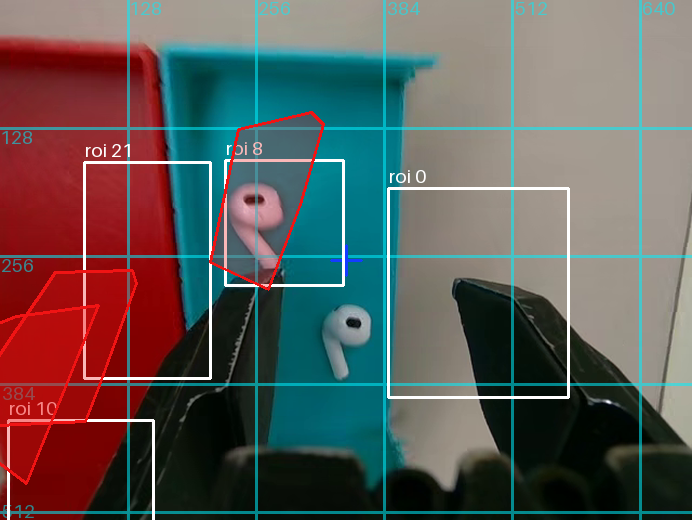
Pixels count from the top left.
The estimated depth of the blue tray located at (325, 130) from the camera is 14.3 centimetres.
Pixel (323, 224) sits 15.3 centimetres from the camera.
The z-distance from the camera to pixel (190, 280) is 13.0 centimetres.
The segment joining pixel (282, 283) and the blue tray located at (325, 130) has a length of 5.8 centimetres.
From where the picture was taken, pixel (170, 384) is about 6.2 centimetres away.
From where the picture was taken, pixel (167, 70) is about 10.5 centimetres away.
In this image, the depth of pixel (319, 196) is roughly 15.0 centimetres.
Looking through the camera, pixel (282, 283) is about 11.7 centimetres away.
